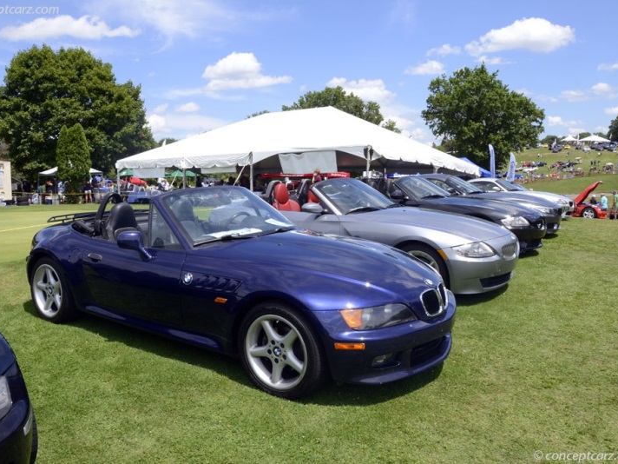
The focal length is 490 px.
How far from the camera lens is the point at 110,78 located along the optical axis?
4102 cm

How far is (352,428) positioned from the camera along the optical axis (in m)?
2.83

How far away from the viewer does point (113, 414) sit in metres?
3.01

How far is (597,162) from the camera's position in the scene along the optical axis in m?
77.0

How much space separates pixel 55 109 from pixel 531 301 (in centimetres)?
3997

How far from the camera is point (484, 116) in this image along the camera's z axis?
1967 inches

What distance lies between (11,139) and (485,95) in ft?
142

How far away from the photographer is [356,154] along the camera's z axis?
1281 centimetres

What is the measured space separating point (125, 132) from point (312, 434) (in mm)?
42490

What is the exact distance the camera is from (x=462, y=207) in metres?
8.22

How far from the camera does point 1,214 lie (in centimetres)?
2116

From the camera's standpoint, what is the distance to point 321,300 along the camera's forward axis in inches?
118

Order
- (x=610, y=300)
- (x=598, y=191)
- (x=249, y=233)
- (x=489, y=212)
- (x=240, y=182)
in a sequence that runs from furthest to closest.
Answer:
(x=598, y=191) → (x=240, y=182) → (x=489, y=212) → (x=610, y=300) → (x=249, y=233)

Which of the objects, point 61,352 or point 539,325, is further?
point 539,325

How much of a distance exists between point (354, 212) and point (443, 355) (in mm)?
3072

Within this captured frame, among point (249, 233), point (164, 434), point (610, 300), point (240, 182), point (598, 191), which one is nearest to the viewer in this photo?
point (164, 434)

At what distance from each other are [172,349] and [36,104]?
40.8 m

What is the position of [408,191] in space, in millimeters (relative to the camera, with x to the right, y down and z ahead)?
(1737, -706, 8539)

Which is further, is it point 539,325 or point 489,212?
point 489,212

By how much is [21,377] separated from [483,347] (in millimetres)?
3449

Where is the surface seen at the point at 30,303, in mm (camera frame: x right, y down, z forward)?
(-3198, 824, 5499)

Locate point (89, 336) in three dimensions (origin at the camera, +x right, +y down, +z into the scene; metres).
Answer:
(-2.00, 0.96, 4.39)

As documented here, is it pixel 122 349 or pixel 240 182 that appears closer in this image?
pixel 122 349
